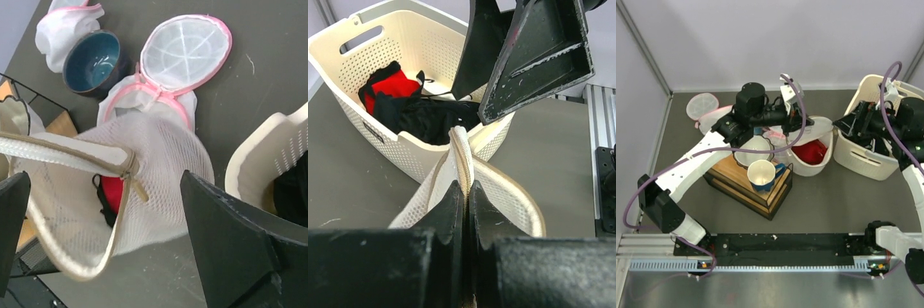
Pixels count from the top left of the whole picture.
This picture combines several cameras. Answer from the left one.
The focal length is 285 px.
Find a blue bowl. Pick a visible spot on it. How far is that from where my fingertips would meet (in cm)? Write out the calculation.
Where the fingertips would meet: at (105, 178), depth ≈ 14.9 cm
Blue bowl: at (95, 64), depth ≈ 61.9 cm
Ahead = object depth - fingertip depth = 61.9 - 14.9 = 47.0 cm
Right of the fingertips ≈ -3.3 cm
Down from the fingertips ≈ -18.2 cm
Distance = √(ahead² + right² + down²) = √(47.0² + (-3.3)² + (-18.2)²) = 50.5 cm
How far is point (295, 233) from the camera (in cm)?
7.3
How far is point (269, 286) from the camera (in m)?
0.070
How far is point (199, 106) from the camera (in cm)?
47.6
